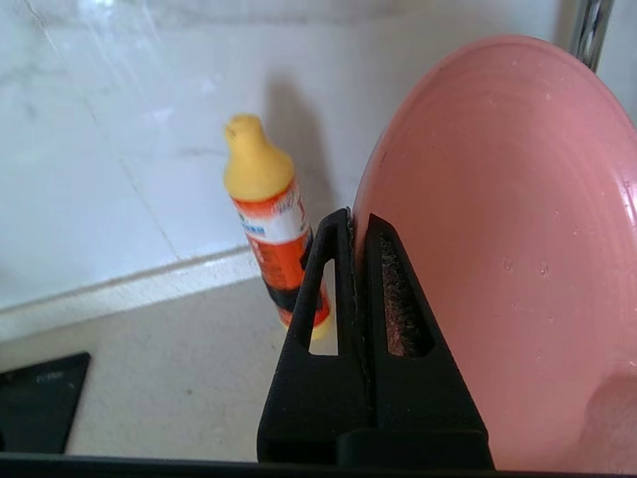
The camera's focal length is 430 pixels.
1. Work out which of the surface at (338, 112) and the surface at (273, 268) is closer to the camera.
The surface at (273, 268).
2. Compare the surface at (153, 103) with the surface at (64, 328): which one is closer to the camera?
The surface at (153, 103).
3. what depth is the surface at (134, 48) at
39.0 cm.
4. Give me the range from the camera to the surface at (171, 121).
43.4 cm.
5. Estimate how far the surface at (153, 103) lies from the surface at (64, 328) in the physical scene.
32.5 cm.
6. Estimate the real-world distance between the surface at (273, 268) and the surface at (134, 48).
24.0 cm.
